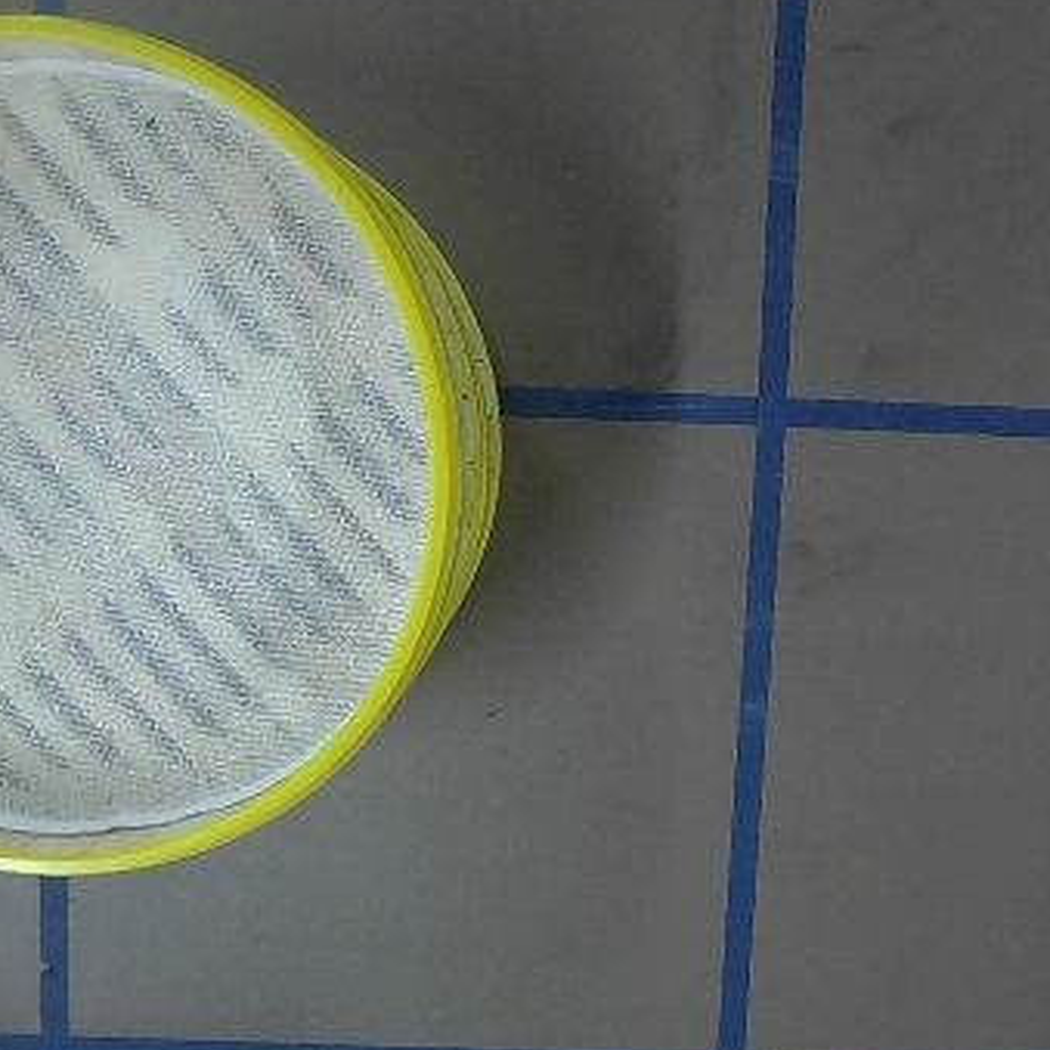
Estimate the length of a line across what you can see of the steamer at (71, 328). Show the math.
True size ≈ 21.9 cm
Opposite edges: (71, 20), (71, 874)
Apparent size = 874 - 20 = 854 px
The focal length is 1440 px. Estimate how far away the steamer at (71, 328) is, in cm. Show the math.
Distance from the camera = focal length * true size / apparent size = 1440 * 21.9 / 854 = 36.9 cm
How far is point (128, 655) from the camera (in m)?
0.409
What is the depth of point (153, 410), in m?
0.402
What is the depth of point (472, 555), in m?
0.446
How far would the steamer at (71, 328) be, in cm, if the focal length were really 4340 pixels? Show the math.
Distance from the camera = focal length * true size / apparent size = 4340 * 21.9 / 854 = 111.3 cm
